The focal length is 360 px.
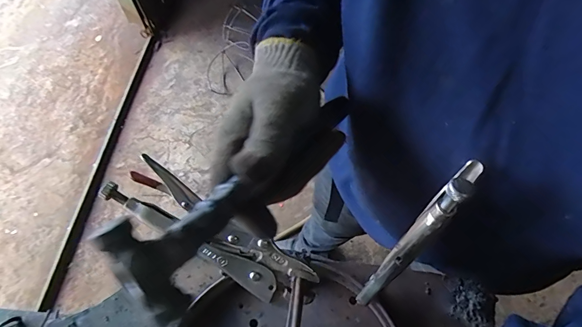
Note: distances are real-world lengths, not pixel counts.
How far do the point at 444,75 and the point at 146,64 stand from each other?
1.63 meters

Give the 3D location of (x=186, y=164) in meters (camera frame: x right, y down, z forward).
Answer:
(-0.401, 0.003, 1.392)

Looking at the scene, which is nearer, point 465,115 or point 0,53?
point 465,115

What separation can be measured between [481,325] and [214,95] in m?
1.36

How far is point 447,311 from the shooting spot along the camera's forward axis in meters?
0.35

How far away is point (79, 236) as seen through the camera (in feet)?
4.14

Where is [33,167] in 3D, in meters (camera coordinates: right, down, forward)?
(-1.030, 0.015, 1.457)

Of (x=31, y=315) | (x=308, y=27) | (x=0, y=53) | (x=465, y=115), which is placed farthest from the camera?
(x=0, y=53)

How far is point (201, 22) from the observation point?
5.860 ft

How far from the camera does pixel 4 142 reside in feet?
5.22

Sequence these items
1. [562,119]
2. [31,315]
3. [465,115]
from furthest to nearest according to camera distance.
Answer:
[31,315] > [465,115] > [562,119]

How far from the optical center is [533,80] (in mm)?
190

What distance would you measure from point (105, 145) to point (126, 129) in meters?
0.10

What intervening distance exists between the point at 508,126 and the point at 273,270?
7.70 inches

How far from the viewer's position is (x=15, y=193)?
1412 mm

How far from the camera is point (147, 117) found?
149.6 cm

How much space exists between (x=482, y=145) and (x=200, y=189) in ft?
3.97

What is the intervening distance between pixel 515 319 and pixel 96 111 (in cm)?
166.1

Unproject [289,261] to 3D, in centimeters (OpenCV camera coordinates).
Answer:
(-0.1, 7.9, 29.2)

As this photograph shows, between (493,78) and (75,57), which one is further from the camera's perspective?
(75,57)

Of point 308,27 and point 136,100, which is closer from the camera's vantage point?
point 308,27

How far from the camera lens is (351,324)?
0.34 meters

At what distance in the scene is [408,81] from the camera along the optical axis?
0.785 ft
